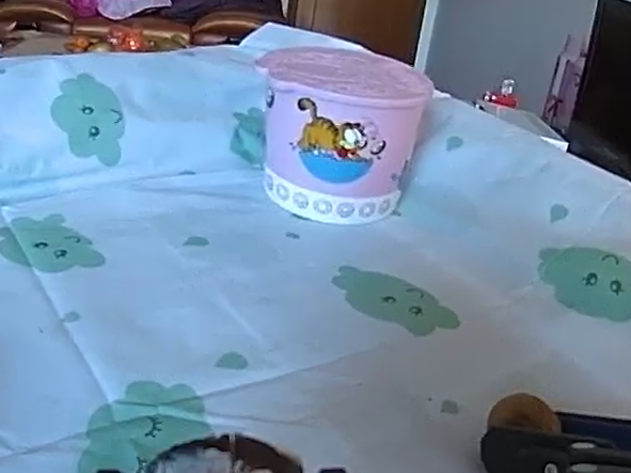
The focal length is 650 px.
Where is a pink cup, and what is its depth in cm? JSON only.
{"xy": [342, 111], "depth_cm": 32.7}
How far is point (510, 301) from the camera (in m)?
0.31
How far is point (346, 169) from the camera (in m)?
0.35
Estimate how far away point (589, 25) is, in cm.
201.7
